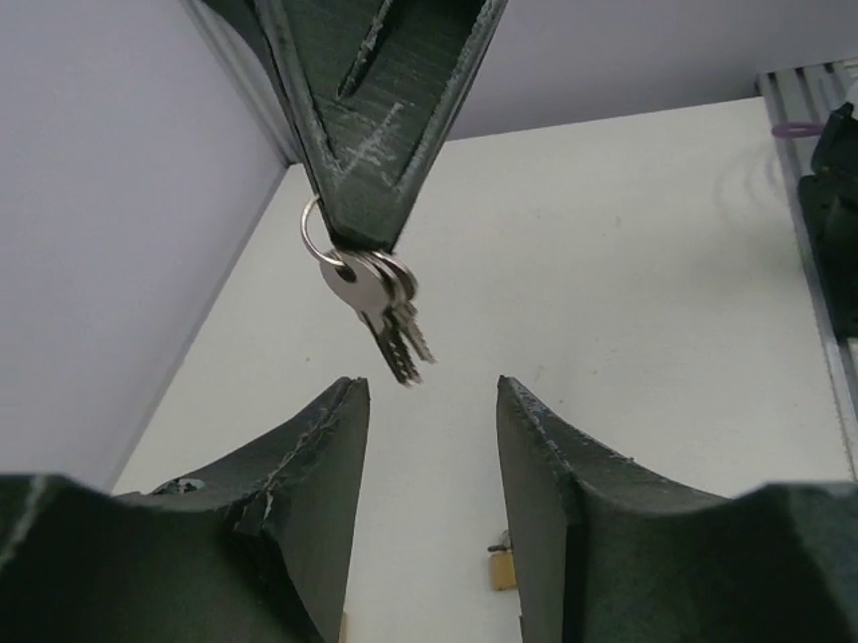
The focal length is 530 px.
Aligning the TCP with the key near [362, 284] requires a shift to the left.
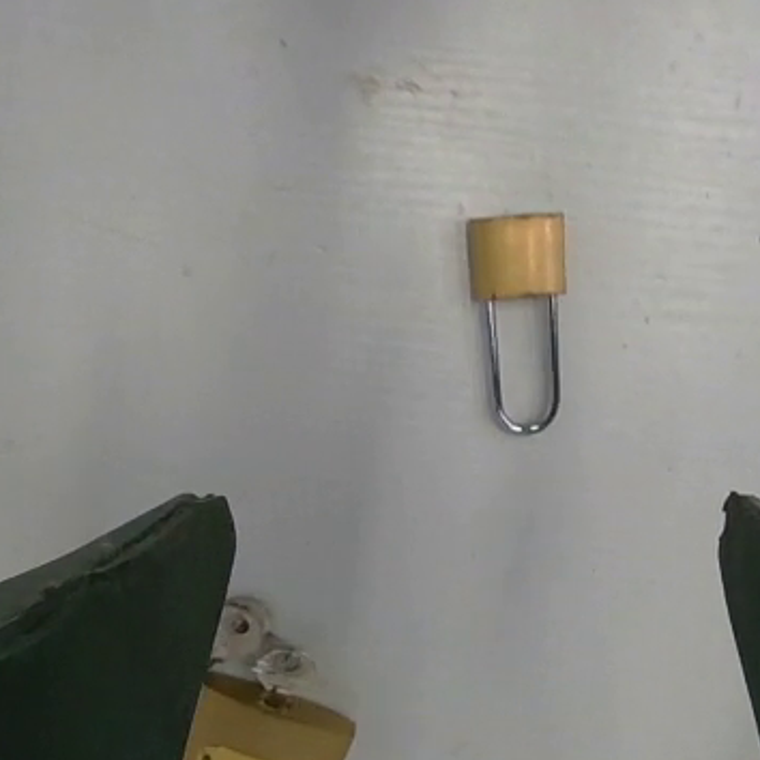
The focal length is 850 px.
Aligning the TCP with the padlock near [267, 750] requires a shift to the left.
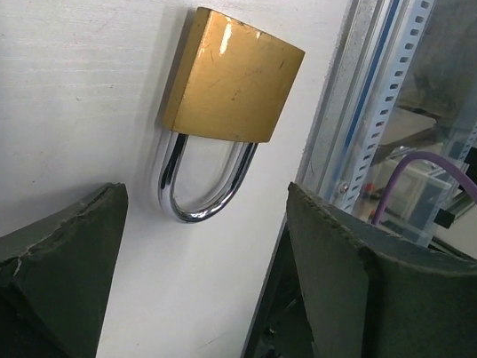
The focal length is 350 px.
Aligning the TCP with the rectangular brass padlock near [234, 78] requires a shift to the right.
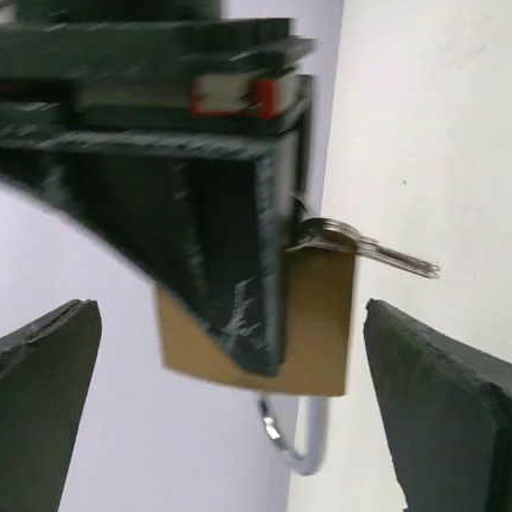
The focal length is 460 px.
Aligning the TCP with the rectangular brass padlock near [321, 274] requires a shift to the right.
